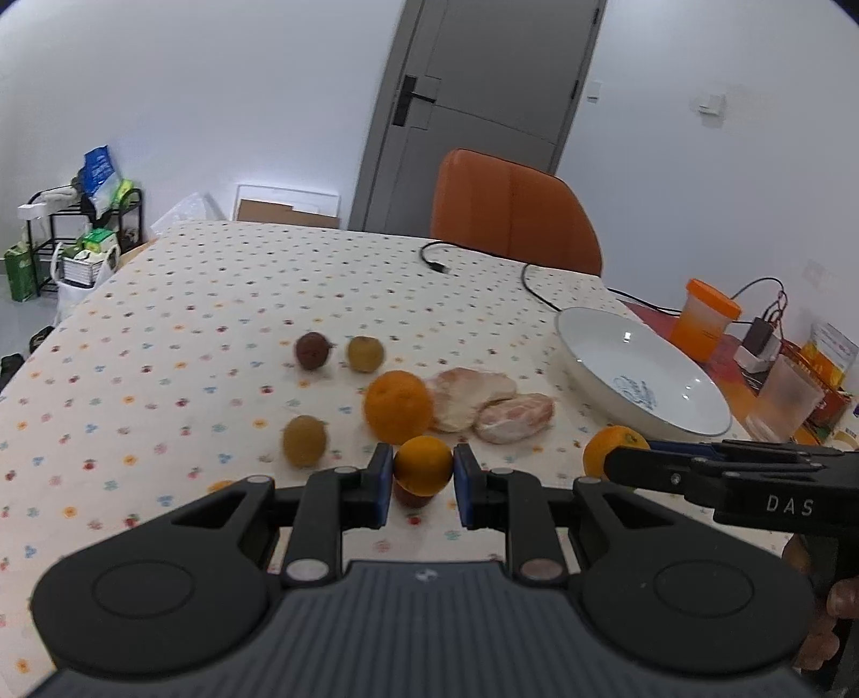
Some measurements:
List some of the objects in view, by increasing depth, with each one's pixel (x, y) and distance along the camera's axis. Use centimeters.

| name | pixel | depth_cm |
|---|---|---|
| brown round fruit | [305, 438] | 19.6 |
| brown round fruit | [409, 500] | 19.6 |
| raw meat piece | [518, 418] | 25.4 |
| raw meat piece | [458, 394] | 26.3 |
| brown round fruit | [312, 350] | 26.4 |
| brown round fruit | [364, 354] | 27.7 |
| white bowl | [645, 384] | 38.0 |
| orange plastic cup | [705, 315] | 49.0 |
| brown leather chair | [488, 204] | 71.4 |
| white plastic bag | [195, 206] | 133.4 |
| gray door | [497, 78] | 142.7 |

